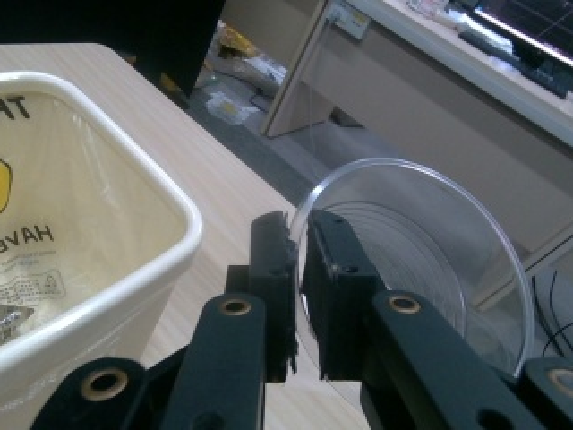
What's the range from the camera to the spot at (548, 264)?
Answer: Somewhere near 1.40 m.
What's the range from the camera to the spot at (545, 337)?
Answer: Somewhere near 1.63 m.
What's the range from the camera to the spot at (539, 131)?
Answer: Somewhere near 1.26 m.
What's the range from the camera to the spot at (471, 103)?
Answer: Somewhere near 1.33 m.
What's the range from the camera to the spot at (290, 133)?
Answer: Somewhere near 1.91 m.
